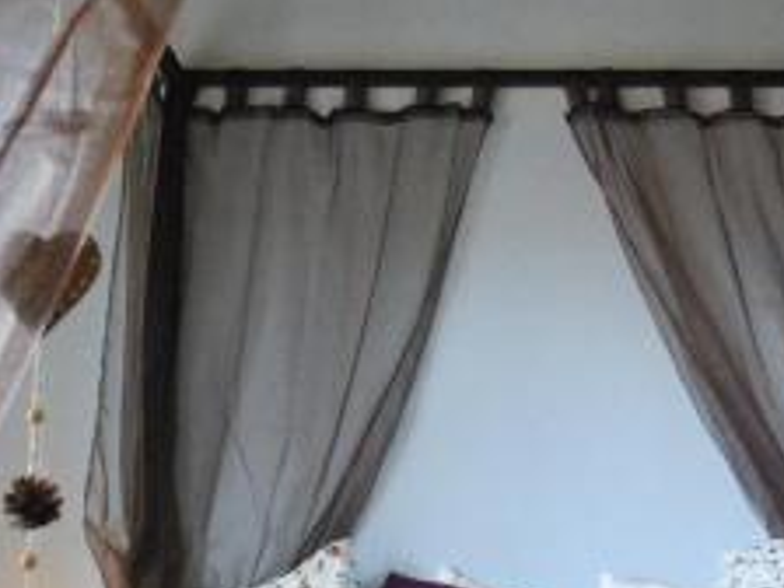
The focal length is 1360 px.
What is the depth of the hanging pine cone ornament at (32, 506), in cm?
170.0
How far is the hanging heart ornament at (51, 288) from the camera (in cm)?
130.4
